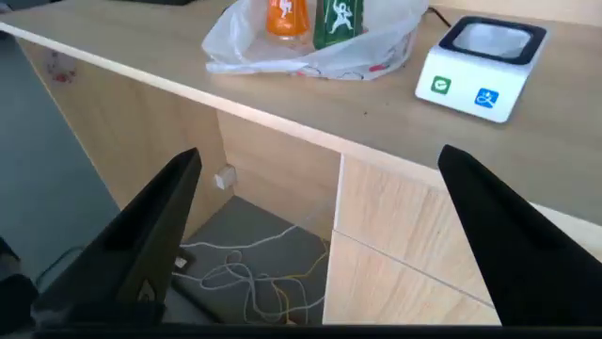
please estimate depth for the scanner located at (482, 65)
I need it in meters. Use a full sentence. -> The distance between the lens and the scanner located at (482, 65) is 0.303 metres.
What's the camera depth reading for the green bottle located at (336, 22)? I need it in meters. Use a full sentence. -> The green bottle located at (336, 22) appears at a camera distance of 0.394 metres.
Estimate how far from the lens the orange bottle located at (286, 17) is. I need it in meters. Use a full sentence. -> Relative to the camera, the orange bottle located at (286, 17) sits at a depth of 0.460 metres.
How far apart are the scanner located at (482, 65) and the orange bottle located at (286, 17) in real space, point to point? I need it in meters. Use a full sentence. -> The straight-line distance between the scanner located at (482, 65) and the orange bottle located at (286, 17) is 0.284 metres.
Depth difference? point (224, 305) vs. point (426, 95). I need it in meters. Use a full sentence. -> Taking point (426, 95) as the reference, point (224, 305) is farther away by 0.819 metres.
